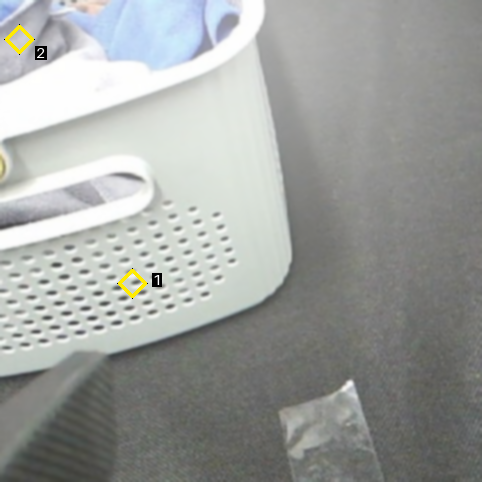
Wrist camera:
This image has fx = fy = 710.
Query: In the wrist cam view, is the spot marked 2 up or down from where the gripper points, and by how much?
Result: Jog 0.6 inches up.
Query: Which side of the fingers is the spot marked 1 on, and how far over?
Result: Around 3.7 inches to the left.
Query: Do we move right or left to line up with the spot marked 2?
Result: Confirmed: left.
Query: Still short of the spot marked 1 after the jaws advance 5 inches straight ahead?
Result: yep
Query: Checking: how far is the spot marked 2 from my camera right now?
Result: It's about 17.6 inches away.
